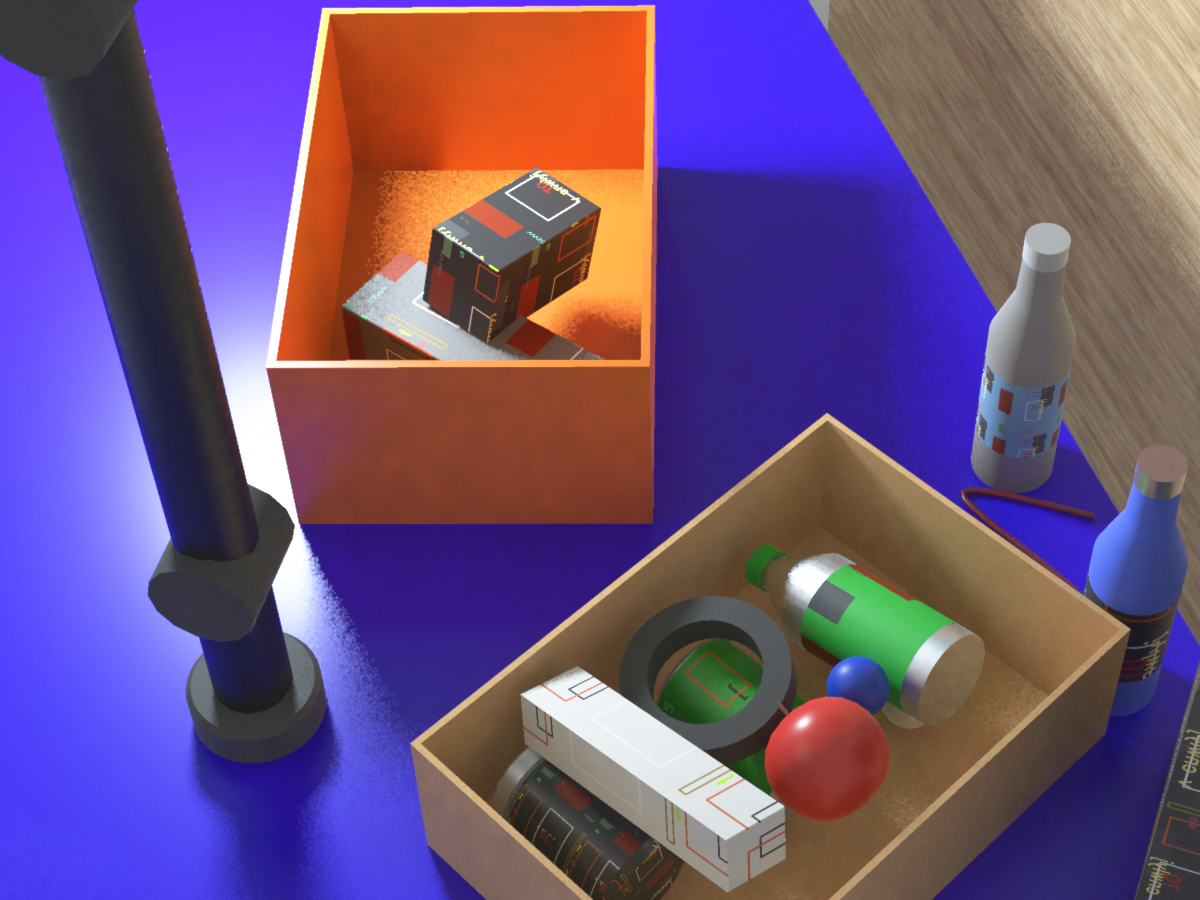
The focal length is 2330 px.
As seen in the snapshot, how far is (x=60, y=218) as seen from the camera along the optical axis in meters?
1.925

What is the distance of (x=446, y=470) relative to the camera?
165.7 centimetres

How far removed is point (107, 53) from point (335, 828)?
1.986ft

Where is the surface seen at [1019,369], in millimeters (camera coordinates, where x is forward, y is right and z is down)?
(1606, 289, -56)

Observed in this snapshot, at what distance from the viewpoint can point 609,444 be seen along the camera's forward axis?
1.631m

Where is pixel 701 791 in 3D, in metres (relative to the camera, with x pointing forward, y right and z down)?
(1.371, 0.060, 0.201)

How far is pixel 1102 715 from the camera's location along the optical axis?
153.9 cm

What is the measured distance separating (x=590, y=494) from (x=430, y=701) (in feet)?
0.631

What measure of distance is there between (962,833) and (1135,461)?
1.120 meters

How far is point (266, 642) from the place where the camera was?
1.512 meters

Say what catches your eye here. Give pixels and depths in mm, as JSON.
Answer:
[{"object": "ball", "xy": [860, 683], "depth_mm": 1469}, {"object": "bottle", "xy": [1026, 370], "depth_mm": 1605}]

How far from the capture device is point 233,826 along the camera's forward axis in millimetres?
1543

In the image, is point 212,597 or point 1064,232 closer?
point 212,597

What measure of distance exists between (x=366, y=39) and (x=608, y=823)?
708 millimetres

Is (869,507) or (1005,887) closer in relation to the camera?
(1005,887)

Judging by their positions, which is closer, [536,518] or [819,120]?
[536,518]

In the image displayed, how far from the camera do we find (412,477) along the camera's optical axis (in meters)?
1.664

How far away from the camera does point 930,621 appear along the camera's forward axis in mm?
1498
